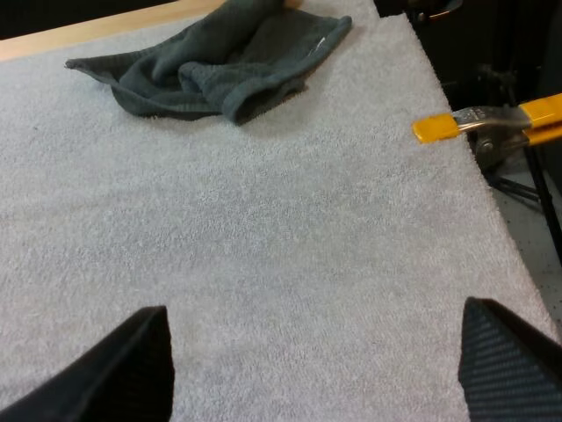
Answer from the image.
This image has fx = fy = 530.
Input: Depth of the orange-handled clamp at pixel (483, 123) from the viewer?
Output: 46.0 centimetres.
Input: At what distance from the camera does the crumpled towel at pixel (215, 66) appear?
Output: 51.4 centimetres.
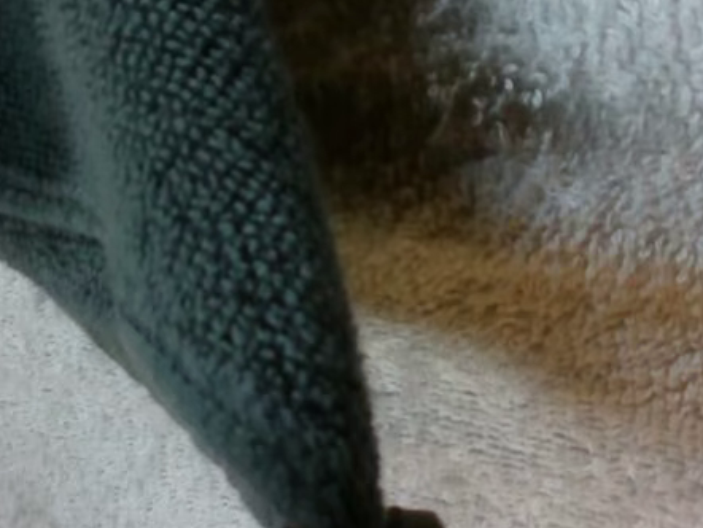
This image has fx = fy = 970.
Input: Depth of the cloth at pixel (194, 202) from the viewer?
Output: 12.2 centimetres.
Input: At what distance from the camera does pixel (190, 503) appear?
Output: 22.8 centimetres.
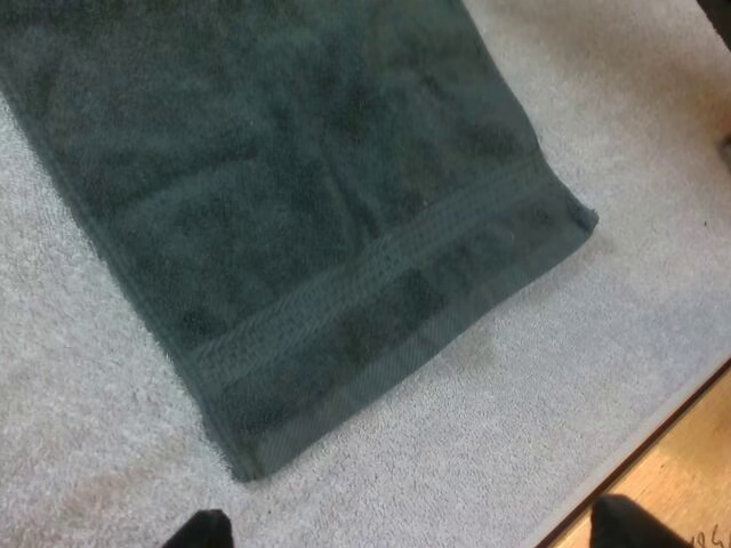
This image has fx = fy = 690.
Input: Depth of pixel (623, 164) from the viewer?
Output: 46.5 centimetres.
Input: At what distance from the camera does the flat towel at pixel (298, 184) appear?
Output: 35.2 centimetres.
